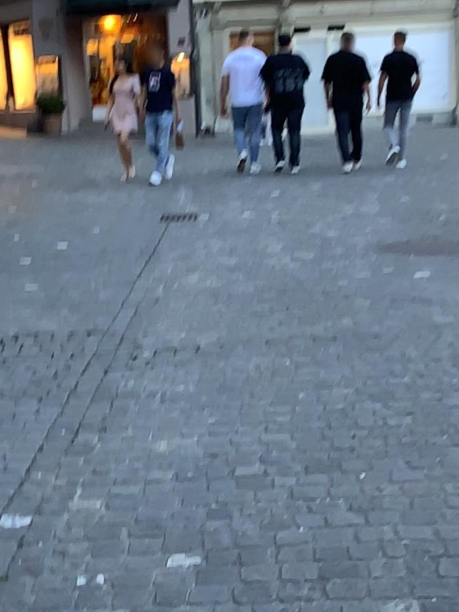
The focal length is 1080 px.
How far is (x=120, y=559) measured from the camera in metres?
2.84

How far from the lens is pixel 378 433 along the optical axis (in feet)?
12.1

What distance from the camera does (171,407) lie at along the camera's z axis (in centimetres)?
409

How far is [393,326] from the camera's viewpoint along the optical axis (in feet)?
16.4

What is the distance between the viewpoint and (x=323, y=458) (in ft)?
11.4

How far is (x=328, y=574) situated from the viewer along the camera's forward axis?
268 centimetres

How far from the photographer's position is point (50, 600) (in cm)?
264
